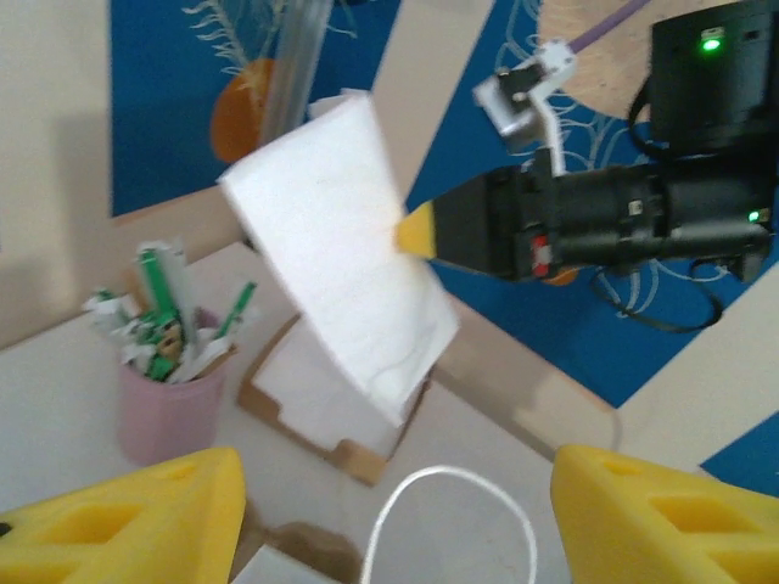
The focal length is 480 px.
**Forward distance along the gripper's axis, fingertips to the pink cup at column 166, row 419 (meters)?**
About 0.289 meters.

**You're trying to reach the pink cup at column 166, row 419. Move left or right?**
Left.

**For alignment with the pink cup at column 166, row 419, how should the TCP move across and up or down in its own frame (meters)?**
0.219 meters left, 0.237 meters down.

